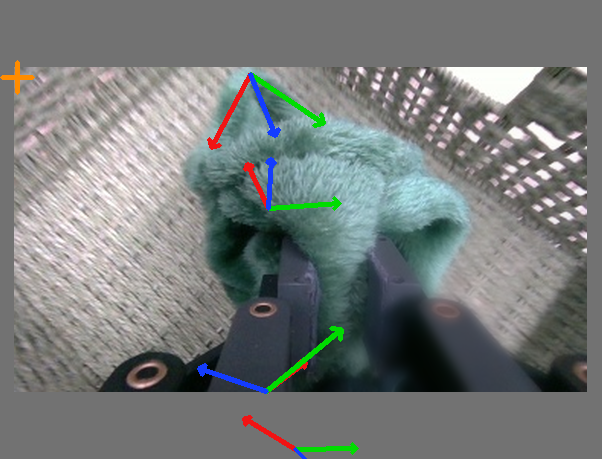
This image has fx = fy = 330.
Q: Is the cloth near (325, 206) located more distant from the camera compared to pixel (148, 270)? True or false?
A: False.
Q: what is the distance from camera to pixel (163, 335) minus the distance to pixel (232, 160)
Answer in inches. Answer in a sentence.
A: That's about 4.3 inches.
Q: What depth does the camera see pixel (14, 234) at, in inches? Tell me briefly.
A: 9.0 inches or so.
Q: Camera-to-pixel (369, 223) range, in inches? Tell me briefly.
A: 3.6 inches or so.
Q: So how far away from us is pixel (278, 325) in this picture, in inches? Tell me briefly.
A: 2.6 inches, roughly.
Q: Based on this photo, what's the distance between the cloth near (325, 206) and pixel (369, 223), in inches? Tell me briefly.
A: Close to 0.5 inches.
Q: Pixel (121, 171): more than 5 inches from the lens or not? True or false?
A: True.
